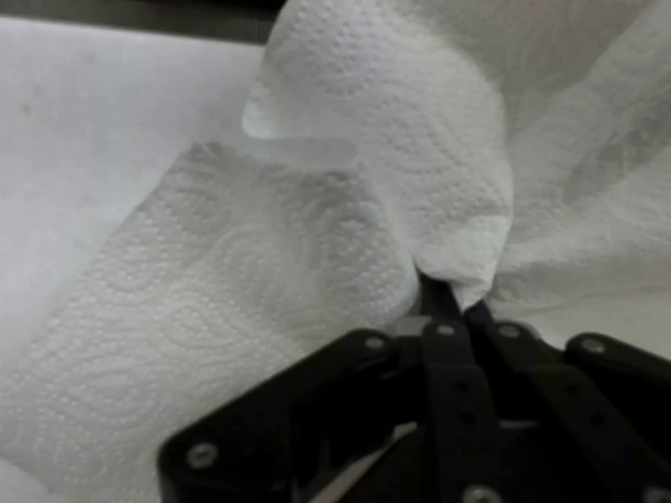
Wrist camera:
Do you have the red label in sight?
no
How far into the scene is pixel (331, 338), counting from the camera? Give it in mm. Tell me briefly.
The depth of pixel (331, 338) is 153 mm.
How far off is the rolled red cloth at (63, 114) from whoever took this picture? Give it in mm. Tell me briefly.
There isn't a rolled red cloth in this view.
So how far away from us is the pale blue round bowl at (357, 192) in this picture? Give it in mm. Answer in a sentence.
I'd need a view that shows the pale blue round bowl, and this one doesn't.
